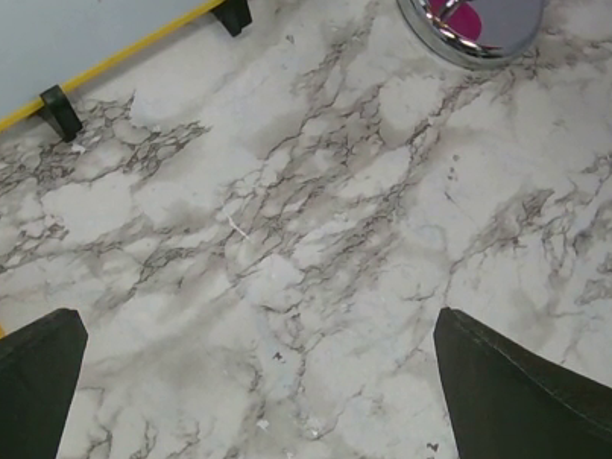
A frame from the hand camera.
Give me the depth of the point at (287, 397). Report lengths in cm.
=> approx. 40.8 cm
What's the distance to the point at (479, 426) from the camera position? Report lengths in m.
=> approx. 0.118 m
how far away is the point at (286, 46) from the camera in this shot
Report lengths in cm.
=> approx. 46.8 cm
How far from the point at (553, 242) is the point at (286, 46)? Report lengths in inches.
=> approx. 11.1 in
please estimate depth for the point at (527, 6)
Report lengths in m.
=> approx. 0.543 m
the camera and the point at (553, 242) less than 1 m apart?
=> yes
